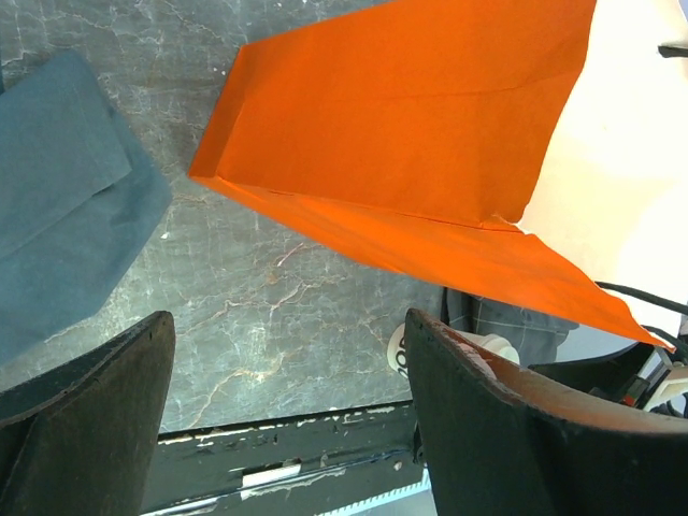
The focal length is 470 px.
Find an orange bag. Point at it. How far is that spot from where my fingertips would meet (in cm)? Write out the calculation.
Where the fingertips would meet: at (287, 317), depth: about 14.9 cm
Orange bag: at (388, 117), depth: about 21.0 cm
Ahead = object depth - fingertip depth = 21.0 - 14.9 = 6.1 cm
Right of the fingertips: about 4.5 cm
Down from the fingertips: about -8.3 cm
Total distance = sqrt(ahead^2 + right^2 + down^2) = sqrt(6.1^2 + 4.5^2 + (-8.3)^2) = 11.2 cm
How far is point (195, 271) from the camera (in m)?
0.37
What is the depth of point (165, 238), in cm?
35.1
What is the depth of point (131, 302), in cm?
34.4
